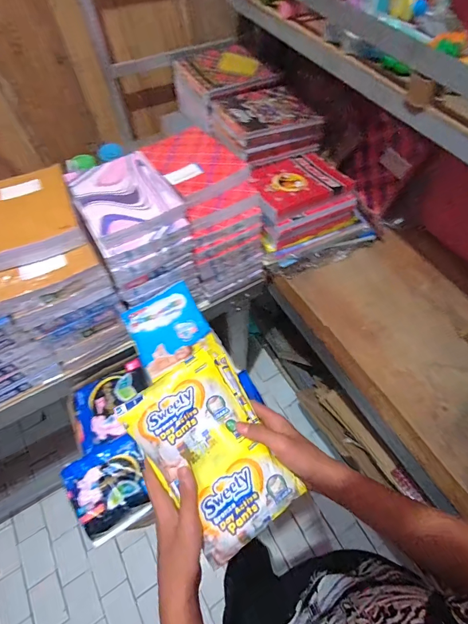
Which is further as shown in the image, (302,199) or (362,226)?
(362,226)

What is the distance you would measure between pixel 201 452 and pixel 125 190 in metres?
0.49

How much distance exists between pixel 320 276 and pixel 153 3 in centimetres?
87.4

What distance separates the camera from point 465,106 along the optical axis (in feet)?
1.64

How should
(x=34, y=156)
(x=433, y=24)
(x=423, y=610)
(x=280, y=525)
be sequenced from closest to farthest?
1. (x=423, y=610)
2. (x=433, y=24)
3. (x=34, y=156)
4. (x=280, y=525)

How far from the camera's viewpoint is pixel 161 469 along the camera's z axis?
0.41 metres

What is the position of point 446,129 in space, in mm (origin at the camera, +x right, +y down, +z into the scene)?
(349, -301, 503)

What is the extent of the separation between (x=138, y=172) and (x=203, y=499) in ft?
1.91

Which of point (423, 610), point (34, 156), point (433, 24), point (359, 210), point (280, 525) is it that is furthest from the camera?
point (280, 525)

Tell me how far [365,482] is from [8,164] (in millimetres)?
1183

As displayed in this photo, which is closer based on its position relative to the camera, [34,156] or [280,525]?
[34,156]

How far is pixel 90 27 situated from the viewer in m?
0.79

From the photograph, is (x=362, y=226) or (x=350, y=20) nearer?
(x=350, y=20)

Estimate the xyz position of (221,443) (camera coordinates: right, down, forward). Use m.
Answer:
(-0.013, 0.160, 0.412)

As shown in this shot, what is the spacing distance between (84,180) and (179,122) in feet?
1.56

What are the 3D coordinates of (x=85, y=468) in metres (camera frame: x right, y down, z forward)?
(-0.248, 0.261, 0.581)

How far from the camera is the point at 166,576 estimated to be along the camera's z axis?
0.37 m

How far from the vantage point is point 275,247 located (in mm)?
814

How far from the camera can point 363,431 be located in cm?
87.5

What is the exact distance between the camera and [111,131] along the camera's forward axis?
1.00 m

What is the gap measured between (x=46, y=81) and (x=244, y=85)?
0.53 metres

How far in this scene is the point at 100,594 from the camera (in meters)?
1.18

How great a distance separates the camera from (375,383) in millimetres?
691
